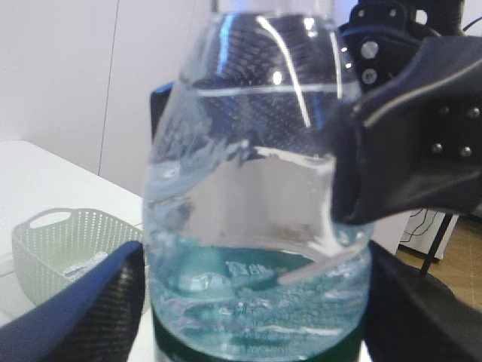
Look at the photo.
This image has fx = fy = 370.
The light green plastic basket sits 0.574 meters from the camera.
